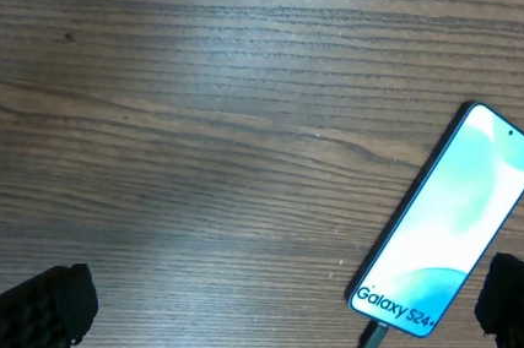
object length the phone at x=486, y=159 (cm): 15.5
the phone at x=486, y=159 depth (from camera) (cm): 25.6
